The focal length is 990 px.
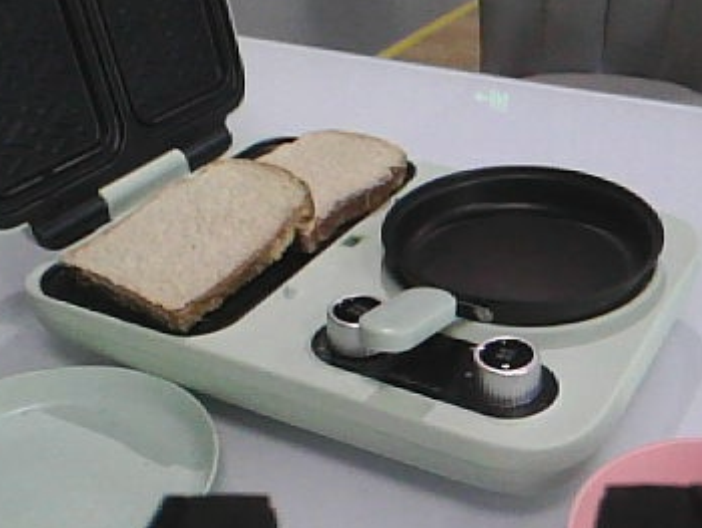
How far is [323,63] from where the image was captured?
1.076 meters

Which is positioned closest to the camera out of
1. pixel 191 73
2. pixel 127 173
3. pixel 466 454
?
pixel 466 454

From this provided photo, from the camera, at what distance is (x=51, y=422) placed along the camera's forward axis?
56.4 cm

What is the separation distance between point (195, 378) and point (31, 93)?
0.677 feet

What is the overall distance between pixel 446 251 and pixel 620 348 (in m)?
0.137

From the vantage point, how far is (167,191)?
62.9 cm

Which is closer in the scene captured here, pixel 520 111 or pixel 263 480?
pixel 263 480

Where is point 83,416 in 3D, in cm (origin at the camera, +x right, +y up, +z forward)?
(-15.0, -8.6, 56.6)

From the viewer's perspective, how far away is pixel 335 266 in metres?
0.585

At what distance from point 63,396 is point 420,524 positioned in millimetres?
225

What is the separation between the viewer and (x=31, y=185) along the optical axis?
0.612 meters

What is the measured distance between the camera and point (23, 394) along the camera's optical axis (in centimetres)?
57.2

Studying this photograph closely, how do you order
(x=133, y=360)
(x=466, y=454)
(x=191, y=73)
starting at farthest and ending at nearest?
1. (x=191, y=73)
2. (x=133, y=360)
3. (x=466, y=454)

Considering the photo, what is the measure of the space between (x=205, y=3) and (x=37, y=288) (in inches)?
9.81

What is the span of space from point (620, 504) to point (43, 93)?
0.571 m

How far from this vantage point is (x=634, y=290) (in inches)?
20.60

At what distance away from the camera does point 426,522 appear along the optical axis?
18.97 inches

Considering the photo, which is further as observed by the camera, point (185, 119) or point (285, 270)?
point (185, 119)

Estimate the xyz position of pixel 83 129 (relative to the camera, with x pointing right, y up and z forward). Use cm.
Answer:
(-16.9, 8.5, 64.2)

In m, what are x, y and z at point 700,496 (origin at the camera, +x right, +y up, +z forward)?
(0.037, -0.025, 0.102)

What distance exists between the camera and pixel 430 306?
476 millimetres

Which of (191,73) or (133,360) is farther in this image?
(191,73)

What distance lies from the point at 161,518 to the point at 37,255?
676 millimetres
